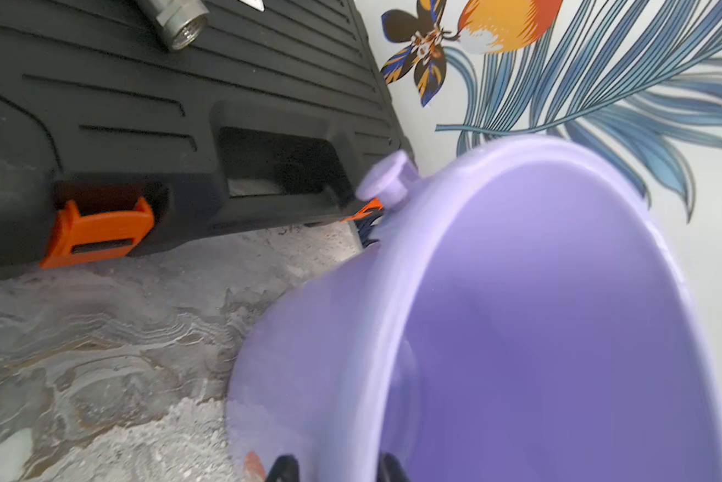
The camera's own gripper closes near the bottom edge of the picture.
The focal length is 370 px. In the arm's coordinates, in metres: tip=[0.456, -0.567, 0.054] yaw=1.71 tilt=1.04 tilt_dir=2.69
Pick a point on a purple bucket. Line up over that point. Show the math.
Purple bucket: pixel (495, 349)
Going straight down, the gripper lands at: (157, 441)
Gap right in the image ≈ 0.126 m
Gap up in the image ≈ 0.042 m
Image right, in the arm's axes = (cos(yaw), sin(yaw)) = (cos(1.71), sin(1.71)) = (-0.139, 0.990)
Image up, in the arm's axes = (-sin(yaw), cos(yaw)) = (-0.990, -0.139)
Move = gap right × image right + gap up × image up = 0.126 × (-0.139, 0.990) + 0.042 × (-0.990, -0.139) = (-0.059, 0.119) m
Goal = tip + move = (0.456, -0.567) + (-0.059, 0.119) = (0.397, -0.448) m
Length of the move = √((-0.059)² + 0.119²) = 0.133 m
Lined up already (within 0.02 m)? 0.133 ≥ 0.02, so no
